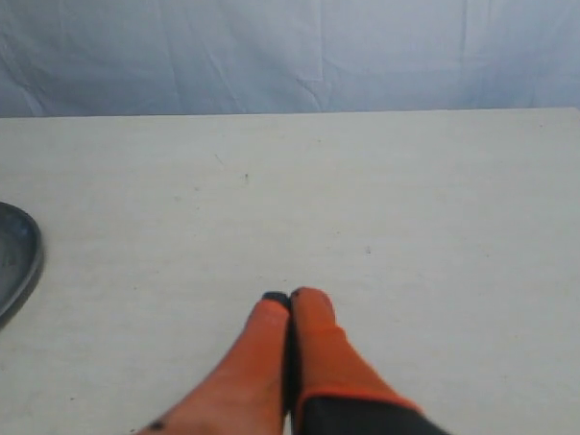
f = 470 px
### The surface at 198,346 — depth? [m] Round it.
~0.35m.

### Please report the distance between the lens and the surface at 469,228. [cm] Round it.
~45cm.

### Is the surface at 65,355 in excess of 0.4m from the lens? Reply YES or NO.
NO.

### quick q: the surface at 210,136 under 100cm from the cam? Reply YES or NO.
YES.

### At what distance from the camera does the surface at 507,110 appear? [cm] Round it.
~67cm.

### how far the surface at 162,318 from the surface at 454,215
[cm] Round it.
~29cm.

